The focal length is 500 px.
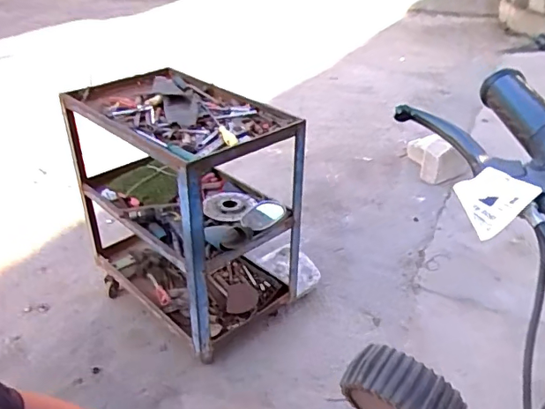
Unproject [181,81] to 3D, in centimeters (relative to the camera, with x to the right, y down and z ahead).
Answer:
(-30.5, -41.1, 166.1)

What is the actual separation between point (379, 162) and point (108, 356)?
1817mm

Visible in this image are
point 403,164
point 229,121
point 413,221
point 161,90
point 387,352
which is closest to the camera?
point 387,352

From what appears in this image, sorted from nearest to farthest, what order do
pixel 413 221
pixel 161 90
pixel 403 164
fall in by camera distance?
pixel 161 90
pixel 413 221
pixel 403 164

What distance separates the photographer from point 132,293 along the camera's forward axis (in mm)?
1688

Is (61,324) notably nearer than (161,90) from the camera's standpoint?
No

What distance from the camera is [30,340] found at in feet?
5.672

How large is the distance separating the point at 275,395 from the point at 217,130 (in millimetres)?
772

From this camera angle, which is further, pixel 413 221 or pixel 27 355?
pixel 413 221

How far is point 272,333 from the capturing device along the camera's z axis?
1648 mm

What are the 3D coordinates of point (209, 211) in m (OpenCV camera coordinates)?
(-0.195, 0.020, 1.533)

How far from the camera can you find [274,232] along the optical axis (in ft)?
4.733

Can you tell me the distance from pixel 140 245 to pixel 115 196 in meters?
0.261

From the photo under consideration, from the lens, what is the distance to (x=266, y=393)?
1.435 metres

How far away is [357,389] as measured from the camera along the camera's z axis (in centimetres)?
30.3

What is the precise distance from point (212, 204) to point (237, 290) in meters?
0.322

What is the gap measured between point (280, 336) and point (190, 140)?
73.8 cm

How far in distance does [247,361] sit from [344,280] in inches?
20.31

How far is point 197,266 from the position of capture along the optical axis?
1292 mm

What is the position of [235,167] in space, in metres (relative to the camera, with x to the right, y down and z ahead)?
(-0.193, -0.189, 2.560)

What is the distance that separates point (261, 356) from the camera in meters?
1.564

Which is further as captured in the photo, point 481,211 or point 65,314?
point 65,314

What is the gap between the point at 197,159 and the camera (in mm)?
1165
